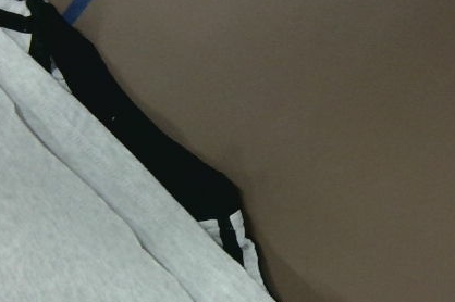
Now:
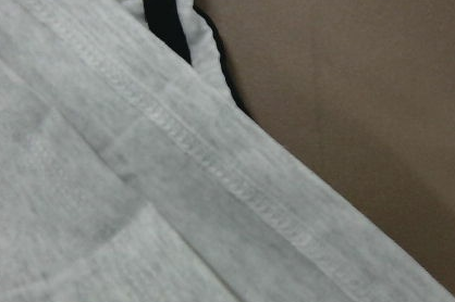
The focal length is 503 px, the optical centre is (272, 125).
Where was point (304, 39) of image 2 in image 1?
[302, 257]
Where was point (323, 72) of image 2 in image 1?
[312, 275]
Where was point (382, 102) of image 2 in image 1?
[342, 294]
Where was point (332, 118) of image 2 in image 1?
[316, 299]
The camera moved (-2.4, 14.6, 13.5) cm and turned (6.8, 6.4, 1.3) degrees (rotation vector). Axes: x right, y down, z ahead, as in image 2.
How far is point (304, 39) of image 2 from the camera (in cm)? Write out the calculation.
Match in image 1: (302, 257)
Lens distortion: small
Corrected for the turn = (302, 257) rotated by (-6.8, -6.4, -1.3) degrees = (250, 323)
Disparity in y = 323 - 39 = 284 px
Pixels from centre = 323 - 125 = 198 px
Depth = (focal length · move down - pixels from centre · move ahead) / disparity = (503 · 14.6 - 198 · 13.5) / 284 = (7343.8 - 2673) / 284 = 4670.8 / 284 = 16.4 cm
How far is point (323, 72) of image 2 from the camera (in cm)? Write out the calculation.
Match in image 1: (312, 275)
Lens distortion: small
Corrected for the turn = (312, 275) rotated by (-6.8, -6.4, -1.3) degrees = (260, 342)
Disparity in y = 342 - 72 = 270 px
Pixels from centre = 342 - 125 = 217 px
Depth = (focal length · move down - pixels from centre · move ahead) / disparity = (503 · 14.6 - 217 · 13.5) / 270 = (7343.8 - 2929.5) / 270 = 4414.3 / 270 = 16.3 cm
